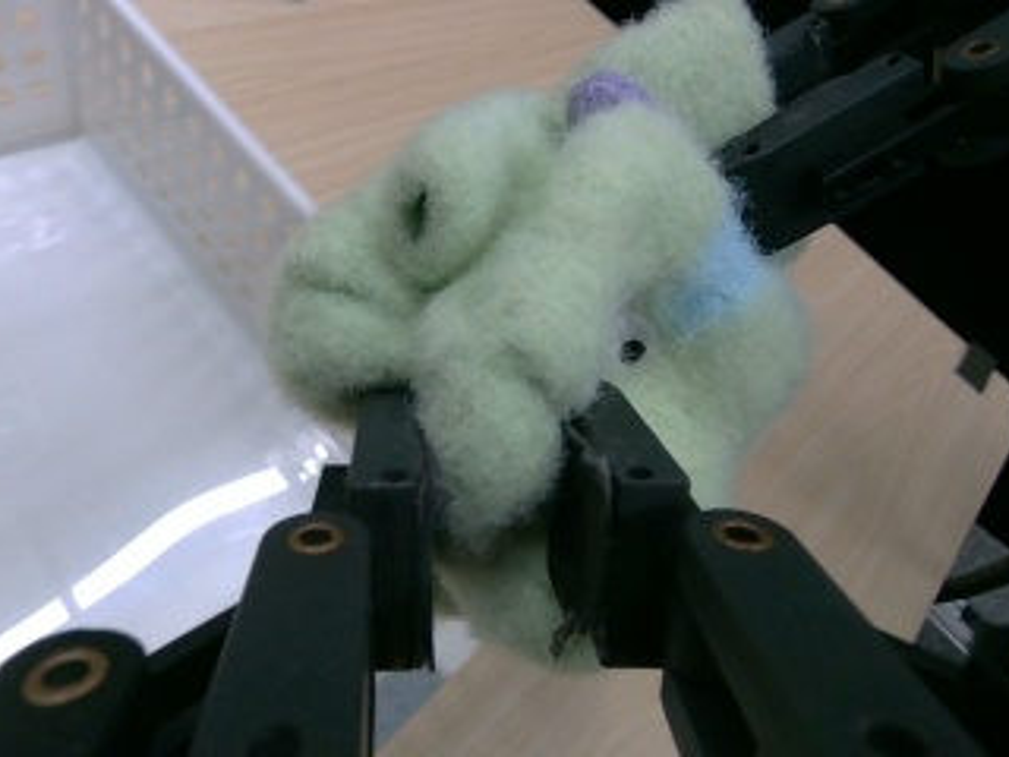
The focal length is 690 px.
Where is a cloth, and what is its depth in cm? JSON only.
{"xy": [521, 316], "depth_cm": 8.2}
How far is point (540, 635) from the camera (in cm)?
9.2
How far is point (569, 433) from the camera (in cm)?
8.6
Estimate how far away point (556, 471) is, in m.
0.087
